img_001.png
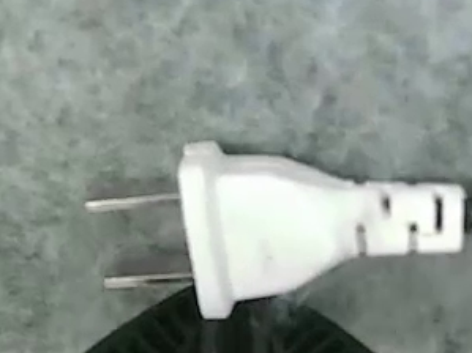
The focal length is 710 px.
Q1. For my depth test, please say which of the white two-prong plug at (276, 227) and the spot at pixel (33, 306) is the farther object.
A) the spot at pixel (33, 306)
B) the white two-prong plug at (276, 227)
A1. A)

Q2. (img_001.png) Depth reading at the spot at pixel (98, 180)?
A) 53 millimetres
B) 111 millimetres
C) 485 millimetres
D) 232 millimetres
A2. B)

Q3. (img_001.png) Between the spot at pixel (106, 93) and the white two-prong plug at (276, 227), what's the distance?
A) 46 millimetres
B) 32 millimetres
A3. B)

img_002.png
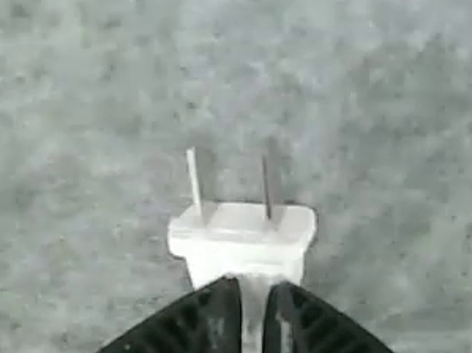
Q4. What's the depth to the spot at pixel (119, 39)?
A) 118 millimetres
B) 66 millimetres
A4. A)

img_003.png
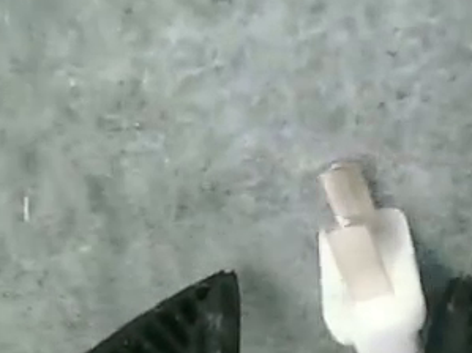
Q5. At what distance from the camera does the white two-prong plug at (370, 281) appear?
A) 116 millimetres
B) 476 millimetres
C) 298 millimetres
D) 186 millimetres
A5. A)

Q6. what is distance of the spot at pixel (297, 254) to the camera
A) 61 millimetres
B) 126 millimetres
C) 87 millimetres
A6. B)

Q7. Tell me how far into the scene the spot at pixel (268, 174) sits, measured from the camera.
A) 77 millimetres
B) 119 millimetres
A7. B)

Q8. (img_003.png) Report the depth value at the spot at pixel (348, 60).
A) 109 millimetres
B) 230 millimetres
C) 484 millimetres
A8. A)

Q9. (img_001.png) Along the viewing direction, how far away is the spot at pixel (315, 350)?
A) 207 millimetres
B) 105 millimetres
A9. B)

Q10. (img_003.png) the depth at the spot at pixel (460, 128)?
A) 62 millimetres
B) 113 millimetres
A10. B)

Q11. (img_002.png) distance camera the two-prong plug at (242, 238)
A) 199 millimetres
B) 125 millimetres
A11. B)

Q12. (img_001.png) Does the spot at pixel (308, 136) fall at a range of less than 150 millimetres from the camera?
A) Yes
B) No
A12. A)

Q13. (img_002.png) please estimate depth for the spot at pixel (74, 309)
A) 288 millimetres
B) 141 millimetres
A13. B)

